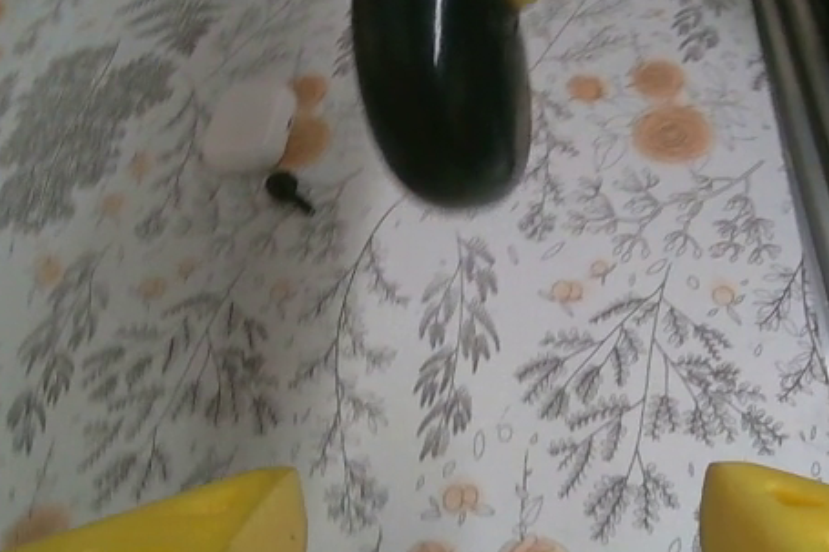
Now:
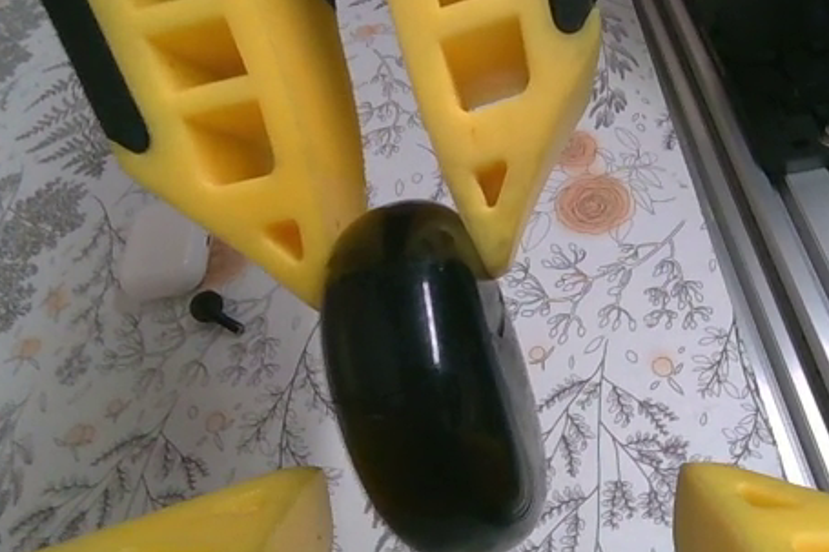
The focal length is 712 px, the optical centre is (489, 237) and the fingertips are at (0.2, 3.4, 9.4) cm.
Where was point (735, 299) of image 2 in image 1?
[805, 242]
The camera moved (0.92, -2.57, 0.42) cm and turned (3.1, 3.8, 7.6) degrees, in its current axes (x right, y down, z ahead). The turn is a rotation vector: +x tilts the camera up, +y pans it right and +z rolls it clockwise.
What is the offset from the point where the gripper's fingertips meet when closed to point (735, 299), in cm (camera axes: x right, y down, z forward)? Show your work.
Same point in image 1: (805, 242)
Lens distortion: small
With the camera's turn undone = (805, 242) rotated by (-3.1, -3.8, -7.6) degrees = (751, 242)
Shift in y = 242 − 299 = -57 px
Pixels from centre = 242 − 237 = 5 px
Depth = (focal length × move down − pixels from centre × move ahead) ÷ shift = (712 × (-2.57) − 5 × 0.42) ÷ (-57) = (-1829.84 − 2.1) ÷ (-57) = -1831.94 ÷ (-57) = 32.1 cm
Right of the camera = (x − centre x) × depth ÷ focal length = (735 − 489) × 32.1 ÷ 712 = 11.1 cm
Down from the camera = (y − centre y) × depth ÷ focal length = (299 − 237) × 32.1 ÷ 712 = 2.8 cm
From the fingertips = (right, down, depth) − fingertips = (11.1, 2.8, 32.1) − (0.2, 3.4, 9.4) = (10.9, -0.6, 22.7) cm
Between the fingers? no
